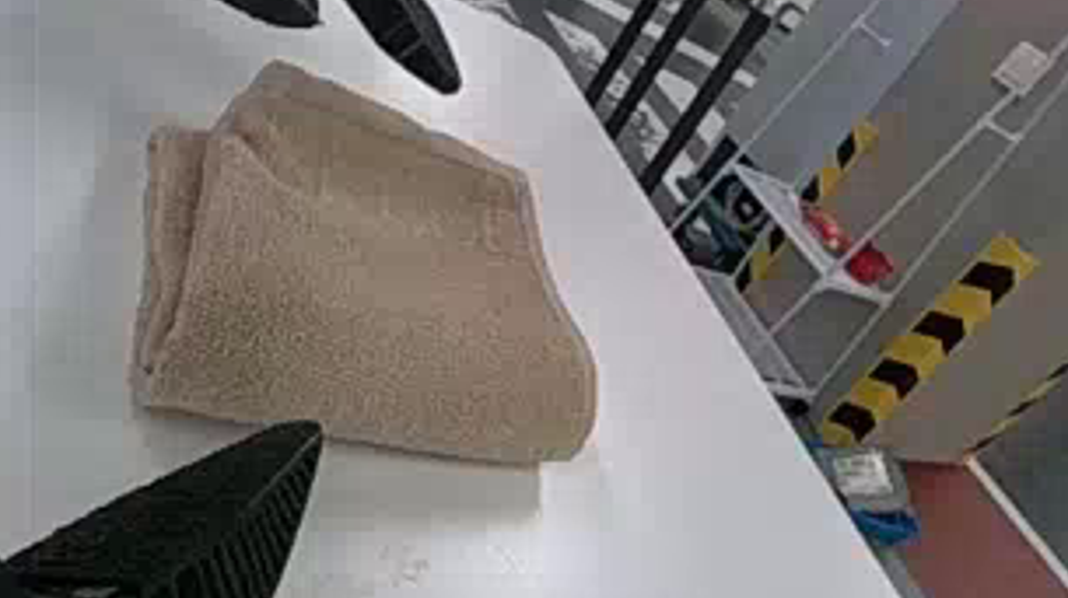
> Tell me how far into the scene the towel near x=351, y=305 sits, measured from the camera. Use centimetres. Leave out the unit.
29.0
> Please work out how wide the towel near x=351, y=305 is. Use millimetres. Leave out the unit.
180
